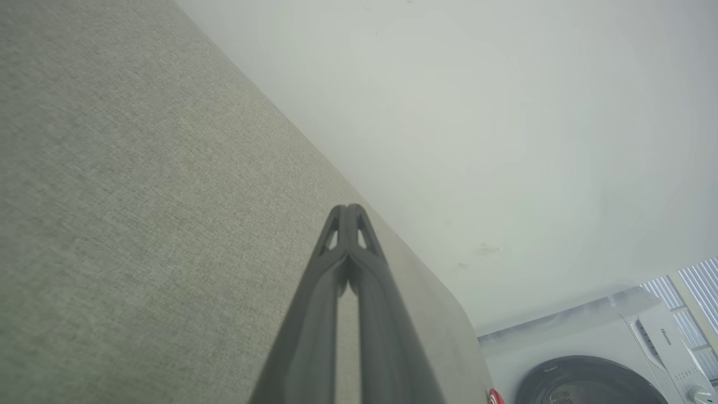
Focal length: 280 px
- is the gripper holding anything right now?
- No, it's empty
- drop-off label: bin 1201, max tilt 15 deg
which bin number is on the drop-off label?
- The drop-off label says bin 1201.
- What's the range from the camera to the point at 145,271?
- about 15 cm
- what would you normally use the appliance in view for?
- Doing laundry
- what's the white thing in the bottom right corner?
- A front-loading washer or dryer
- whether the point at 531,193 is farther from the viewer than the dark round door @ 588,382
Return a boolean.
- false
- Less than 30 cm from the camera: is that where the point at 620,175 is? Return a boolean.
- false
